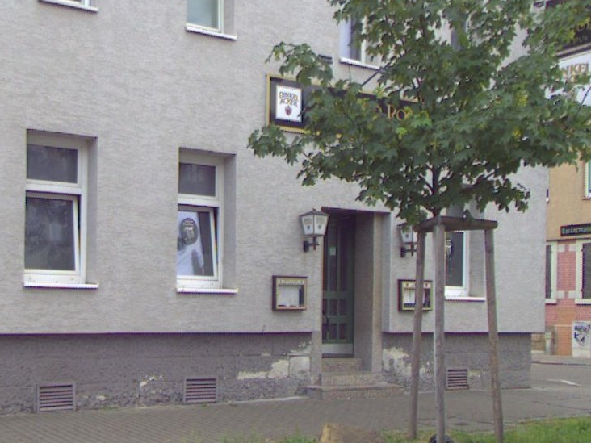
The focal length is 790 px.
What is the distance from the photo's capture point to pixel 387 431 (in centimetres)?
864

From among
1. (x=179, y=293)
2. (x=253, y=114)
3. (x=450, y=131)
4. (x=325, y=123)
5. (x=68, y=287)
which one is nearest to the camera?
(x=450, y=131)

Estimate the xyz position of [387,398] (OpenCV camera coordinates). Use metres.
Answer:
(1.26, 2.41, 11.65)

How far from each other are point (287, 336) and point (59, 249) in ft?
12.1

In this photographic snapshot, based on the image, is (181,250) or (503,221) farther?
(503,221)

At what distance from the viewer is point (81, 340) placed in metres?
9.63

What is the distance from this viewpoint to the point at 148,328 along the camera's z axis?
10264mm

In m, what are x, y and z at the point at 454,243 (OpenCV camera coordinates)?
(2.64, 0.38, 14.56)

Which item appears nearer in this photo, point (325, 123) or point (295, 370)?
point (325, 123)

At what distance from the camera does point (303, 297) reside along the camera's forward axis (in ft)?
38.9

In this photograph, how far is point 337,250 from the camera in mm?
13420

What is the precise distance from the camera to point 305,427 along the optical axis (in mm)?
8908

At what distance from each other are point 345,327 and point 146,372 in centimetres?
393

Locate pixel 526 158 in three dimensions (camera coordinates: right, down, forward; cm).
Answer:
(206, -53, 802)

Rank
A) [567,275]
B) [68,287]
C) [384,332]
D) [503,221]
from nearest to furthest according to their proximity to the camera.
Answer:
[68,287]
[384,332]
[503,221]
[567,275]

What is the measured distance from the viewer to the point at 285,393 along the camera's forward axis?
11405mm

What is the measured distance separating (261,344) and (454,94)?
4.56 metres

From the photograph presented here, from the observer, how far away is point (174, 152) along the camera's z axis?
35.8 ft

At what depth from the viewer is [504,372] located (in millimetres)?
14885

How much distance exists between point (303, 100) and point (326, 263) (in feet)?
17.2

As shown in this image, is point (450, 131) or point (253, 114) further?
point (253, 114)

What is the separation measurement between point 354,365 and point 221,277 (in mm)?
2987

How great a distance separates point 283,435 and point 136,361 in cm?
276
